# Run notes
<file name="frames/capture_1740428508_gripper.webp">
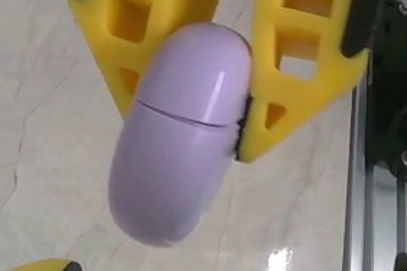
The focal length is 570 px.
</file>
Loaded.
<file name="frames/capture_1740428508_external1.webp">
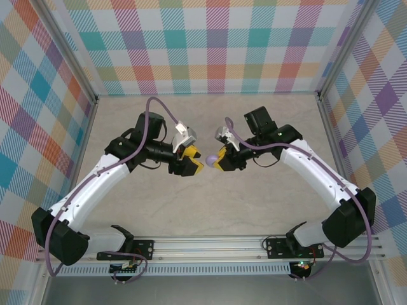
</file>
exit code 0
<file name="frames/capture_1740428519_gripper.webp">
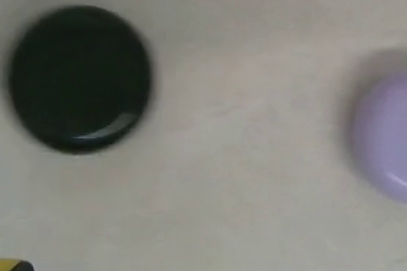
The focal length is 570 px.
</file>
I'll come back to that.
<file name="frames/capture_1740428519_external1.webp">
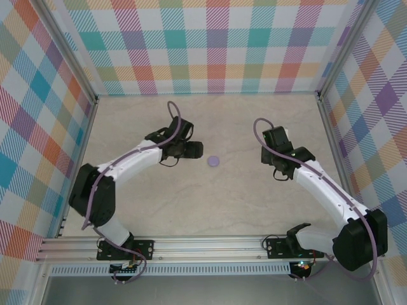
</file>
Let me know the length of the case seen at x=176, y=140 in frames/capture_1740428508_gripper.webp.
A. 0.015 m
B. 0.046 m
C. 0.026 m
B
